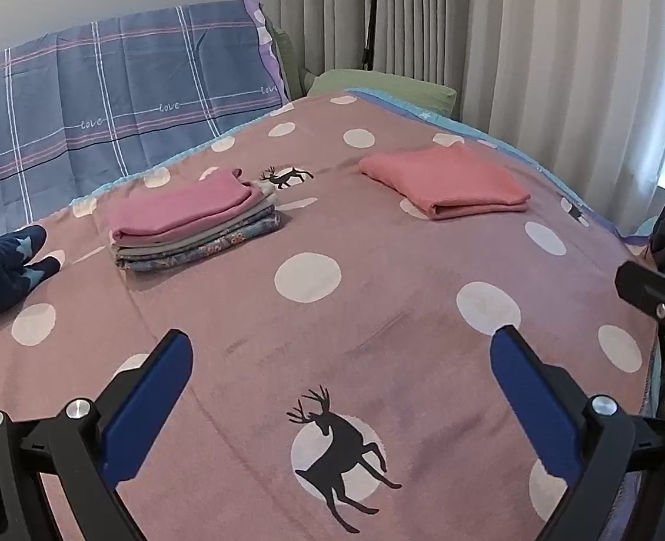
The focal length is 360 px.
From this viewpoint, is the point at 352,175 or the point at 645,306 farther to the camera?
the point at 352,175

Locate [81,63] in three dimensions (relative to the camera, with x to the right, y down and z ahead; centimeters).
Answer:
(-75.9, -57.8, 74.8)

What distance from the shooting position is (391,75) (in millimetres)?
1029

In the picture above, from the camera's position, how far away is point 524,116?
953mm

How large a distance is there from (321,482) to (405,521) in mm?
65

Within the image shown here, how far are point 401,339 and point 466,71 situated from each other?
1.049m

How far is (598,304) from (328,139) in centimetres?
61.6

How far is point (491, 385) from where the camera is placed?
274 millimetres

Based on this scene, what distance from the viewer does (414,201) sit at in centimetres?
45.8

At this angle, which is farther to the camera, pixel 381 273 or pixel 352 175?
pixel 352 175

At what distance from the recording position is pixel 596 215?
1.990 feet

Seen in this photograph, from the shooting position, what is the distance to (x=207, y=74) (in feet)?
3.283

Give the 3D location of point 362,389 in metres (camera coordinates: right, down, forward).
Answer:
(0.023, 0.097, 0.281)

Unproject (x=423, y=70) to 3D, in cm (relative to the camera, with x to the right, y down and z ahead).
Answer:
(29.9, -65.3, 103.5)

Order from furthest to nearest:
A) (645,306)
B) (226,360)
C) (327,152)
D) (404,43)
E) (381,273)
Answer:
(404,43) → (327,152) → (381,273) → (226,360) → (645,306)

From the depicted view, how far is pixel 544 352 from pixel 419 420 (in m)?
0.141

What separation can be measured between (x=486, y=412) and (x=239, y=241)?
0.327m

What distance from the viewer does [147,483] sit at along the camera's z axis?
206mm

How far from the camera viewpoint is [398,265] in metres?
0.382

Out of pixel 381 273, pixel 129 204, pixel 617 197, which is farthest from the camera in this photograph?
pixel 617 197

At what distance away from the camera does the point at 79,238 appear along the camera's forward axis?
23.52 inches

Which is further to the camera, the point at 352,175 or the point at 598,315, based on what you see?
the point at 352,175

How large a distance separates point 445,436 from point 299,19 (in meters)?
1.614
